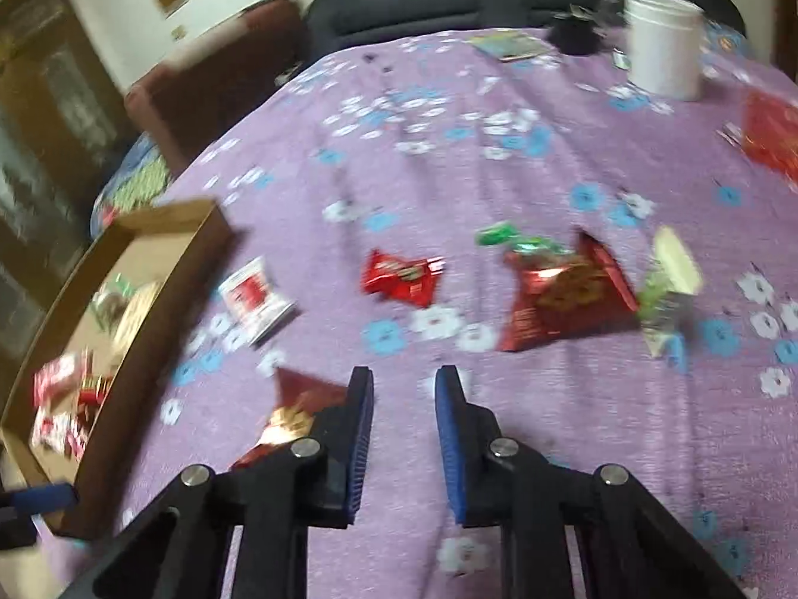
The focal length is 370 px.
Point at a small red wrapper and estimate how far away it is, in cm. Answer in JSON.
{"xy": [399, 279], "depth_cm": 20.7}
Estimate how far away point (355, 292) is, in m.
0.223
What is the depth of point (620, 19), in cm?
33.3
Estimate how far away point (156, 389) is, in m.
0.218
